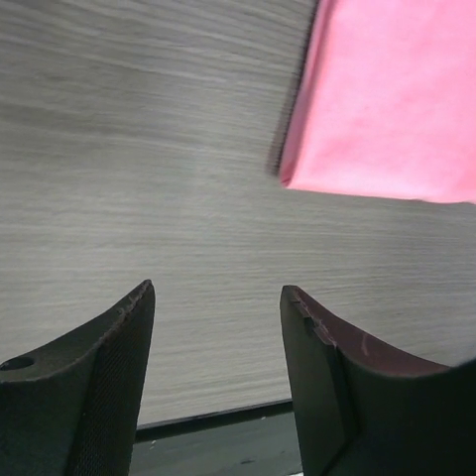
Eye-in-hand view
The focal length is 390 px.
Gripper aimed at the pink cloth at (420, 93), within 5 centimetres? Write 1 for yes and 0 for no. 0
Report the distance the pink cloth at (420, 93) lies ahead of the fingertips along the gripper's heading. Approx. 0.15 metres.
